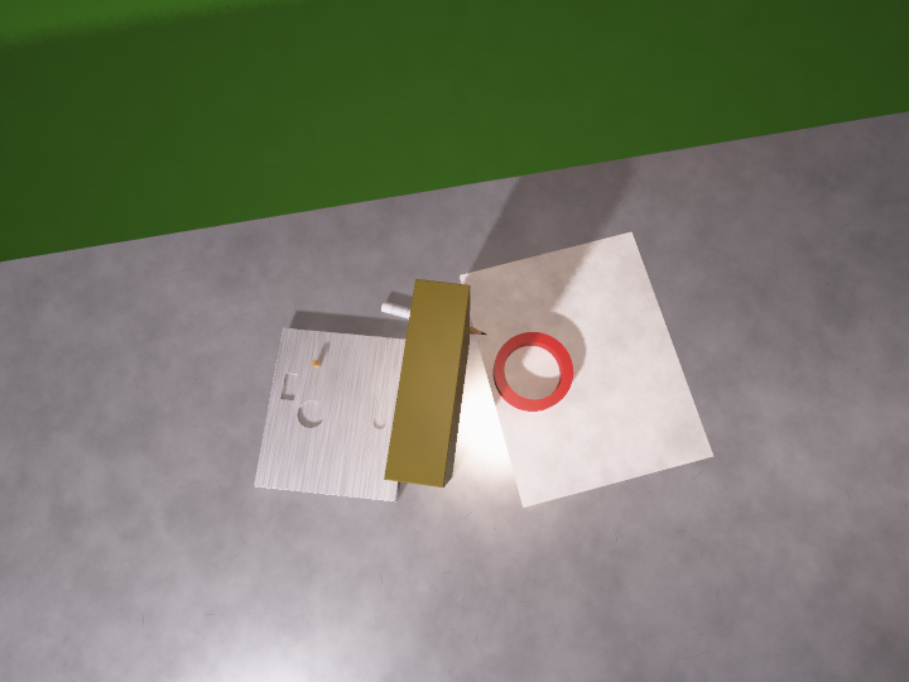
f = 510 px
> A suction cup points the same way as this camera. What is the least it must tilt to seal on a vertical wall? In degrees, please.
around 77°
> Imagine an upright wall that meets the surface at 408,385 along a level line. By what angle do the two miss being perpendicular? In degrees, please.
around 0°
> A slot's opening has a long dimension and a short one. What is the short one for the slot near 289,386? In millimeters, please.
around 18 mm
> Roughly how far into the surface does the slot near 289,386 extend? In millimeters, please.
around 6 mm
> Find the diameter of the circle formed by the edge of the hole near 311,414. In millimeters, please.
around 36 mm
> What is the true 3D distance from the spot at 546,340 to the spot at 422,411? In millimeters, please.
around 287 mm
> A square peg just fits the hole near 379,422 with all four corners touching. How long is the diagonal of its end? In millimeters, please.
around 16 mm
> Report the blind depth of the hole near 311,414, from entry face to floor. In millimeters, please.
around 6 mm
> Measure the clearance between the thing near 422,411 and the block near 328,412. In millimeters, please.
around 16 mm
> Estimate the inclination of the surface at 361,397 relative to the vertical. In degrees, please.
around 90°
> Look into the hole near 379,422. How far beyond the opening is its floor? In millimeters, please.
around 4 mm
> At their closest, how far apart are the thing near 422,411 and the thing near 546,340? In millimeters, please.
around 36 mm
